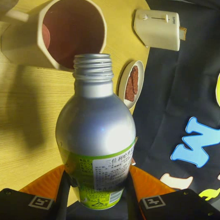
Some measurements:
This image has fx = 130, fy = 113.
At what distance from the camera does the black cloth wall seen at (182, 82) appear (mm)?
651 mm

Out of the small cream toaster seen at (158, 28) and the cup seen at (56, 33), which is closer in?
the cup

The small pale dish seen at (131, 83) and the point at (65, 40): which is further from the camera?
the small pale dish seen at (131, 83)

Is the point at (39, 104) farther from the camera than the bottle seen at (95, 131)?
yes

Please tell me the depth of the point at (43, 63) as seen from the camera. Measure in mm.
117 mm

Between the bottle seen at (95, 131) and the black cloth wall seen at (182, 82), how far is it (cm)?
72.7 cm

